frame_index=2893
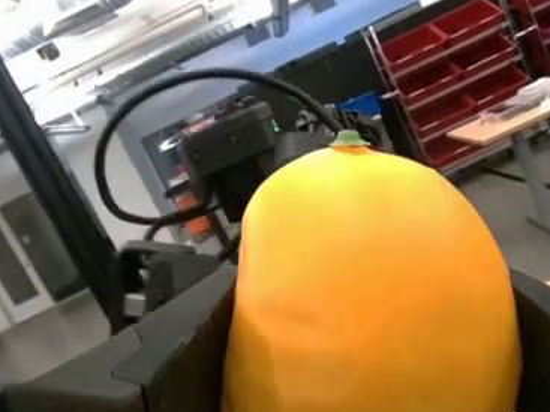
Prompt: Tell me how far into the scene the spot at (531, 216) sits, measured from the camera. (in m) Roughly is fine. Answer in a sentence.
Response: The spot at (531, 216) sits 3.0 meters from the camera.

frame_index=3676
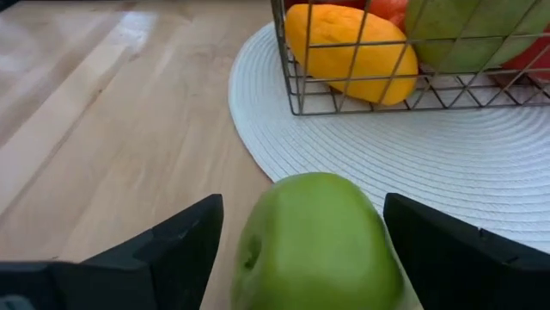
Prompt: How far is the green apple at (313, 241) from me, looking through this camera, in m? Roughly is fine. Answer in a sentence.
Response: Along the camera's viewing axis, the green apple at (313, 241) is 0.1 meters out.

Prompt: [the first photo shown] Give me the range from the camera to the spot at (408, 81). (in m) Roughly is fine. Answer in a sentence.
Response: The spot at (408, 81) sits 4.2 meters from the camera.

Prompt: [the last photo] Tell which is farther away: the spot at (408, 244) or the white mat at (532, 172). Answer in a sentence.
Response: From the camera's viewpoint, the farther of the spot at (408, 244) and the white mat at (532, 172) is the white mat at (532, 172).

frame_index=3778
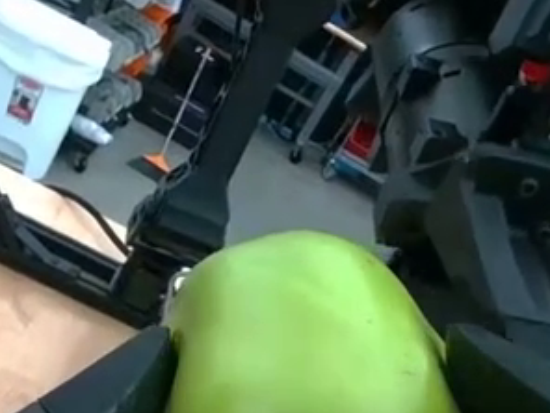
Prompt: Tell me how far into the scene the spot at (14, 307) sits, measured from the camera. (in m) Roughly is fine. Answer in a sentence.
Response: The spot at (14, 307) lies at roughly 0.5 meters from the camera.

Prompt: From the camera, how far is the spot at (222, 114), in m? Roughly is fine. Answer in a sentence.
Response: The spot at (222, 114) has a depth from the camera of 0.5 meters.

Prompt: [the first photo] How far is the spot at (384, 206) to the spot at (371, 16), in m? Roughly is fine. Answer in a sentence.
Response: In the real scene, the spot at (384, 206) and the spot at (371, 16) are separated by 5.2 meters, point to point.

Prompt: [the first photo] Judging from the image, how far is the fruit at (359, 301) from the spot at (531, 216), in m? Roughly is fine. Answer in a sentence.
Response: The real-world distance between the fruit at (359, 301) and the spot at (531, 216) is approximately 3.4 meters.

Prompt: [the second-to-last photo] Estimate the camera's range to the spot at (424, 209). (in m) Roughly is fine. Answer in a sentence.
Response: The spot at (424, 209) appears at a camera distance of 0.1 meters.

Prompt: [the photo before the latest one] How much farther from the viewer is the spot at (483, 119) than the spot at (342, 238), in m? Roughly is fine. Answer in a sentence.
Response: The offset in depth of the spot at (483, 119) relative to the spot at (342, 238) is 0.1 meters.

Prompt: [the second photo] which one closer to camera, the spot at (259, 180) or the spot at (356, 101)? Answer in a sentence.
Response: Between the spot at (259, 180) and the spot at (356, 101), the one that comes first in depth is the spot at (259, 180).

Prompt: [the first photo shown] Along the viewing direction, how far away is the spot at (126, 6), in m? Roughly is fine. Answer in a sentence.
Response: Relative to the camera, the spot at (126, 6) sits at a depth of 3.9 meters.

